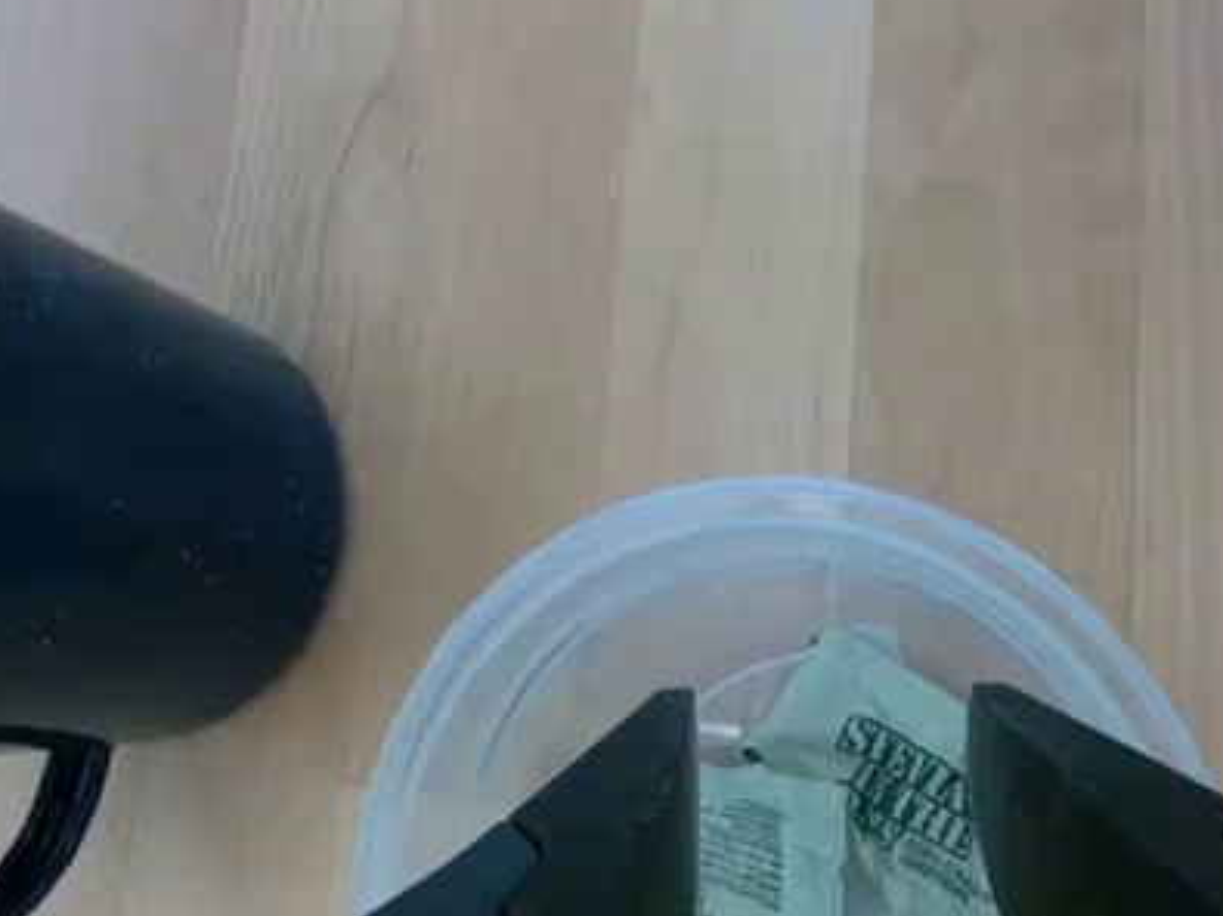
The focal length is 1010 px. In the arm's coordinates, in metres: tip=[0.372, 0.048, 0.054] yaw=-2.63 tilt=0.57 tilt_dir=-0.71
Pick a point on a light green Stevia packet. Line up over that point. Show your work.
Light green Stevia packet: pixel (865, 728)
Where the gripper would land: (869, 723)
Offset right in the picture ~ 0.000 m
Offset up in the picture ~ -0.001 m
Picture right, in the arm's axes = (cos(yaw), sin(yaw)) = (cos(-2.63), sin(-2.63)) = (-0.872, -0.490)
Picture up, in the arm's axes = (-sin(yaw), cos(yaw)) = (0.490, -0.872)
Move = offset right * picture right + offset up * picture up = 0.000 * (-0.872, -0.490) + (-0.001) * (0.490, -0.872) = (0.000, 0.001) m
Goal = tip + move = (0.372, 0.048) + (0.000, 0.001) = (0.372, 0.049) m
Length of the move = sqrt(0.000**2 + 0.001**2) = 0.001 m
Lined up already (within 0.02 m)? 0.001 < 0.02, so yes
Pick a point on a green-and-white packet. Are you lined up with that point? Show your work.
Green-and-white packet: pixel (769, 815)
Where the gripper would land: (869, 723)
Offset right in the picture ~ -0.015 m
Offset up in the picture ~ -0.015 m
Picture right, in the arm's axes = (cos(yaw), sin(yaw)) = (cos(-2.63), sin(-2.63)) = (-0.872, -0.490)
Picture up, in the arm's axes = (-sin(yaw), cos(yaw)) = (0.490, -0.872)
Move = offset right * picture right + offset up * picture up = -0.015 * (-0.872, -0.490) + (-0.015) * (0.490, -0.872) = (0.006, 0.020) m
Goal = tip + move = (0.372, 0.048) + (0.006, 0.020) = (0.378, 0.068) m
Length of the move = sqrt(0.006**2 + 0.020**2) = 0.021 m
Lined up (within 0.02 m)? 0.021 >= 0.02, so no
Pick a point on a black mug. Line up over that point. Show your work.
Black mug: pixel (38, 518)
Where the gripper would land: (869, 723)
Offset right in the picture ~ -0.104 m
Offset up in the picture ~ 0.026 m
Picture right, in the arm's axes = (cos(yaw), sin(yaw)) = (cos(-2.63), sin(-2.63)) = (-0.872, -0.490)
Picture up, in the arm's axes = (-sin(yaw), cos(yaw)) = (0.490, -0.872)
Move = offset right * picture right + offset up * picture up = -0.104 * (-0.872, -0.490) + 0.026 * (0.490, -0.872) = (0.103, 0.028) m
Goal = tip + move = (0.372, 0.048) + (0.103, 0.028) = (0.475, 0.076) m
Length of the move = sqrt(0.103**2 + 0.028**2) = 0.107 m
Lined up already (within 0.02 m)? 0.107 >= 0.02, so no
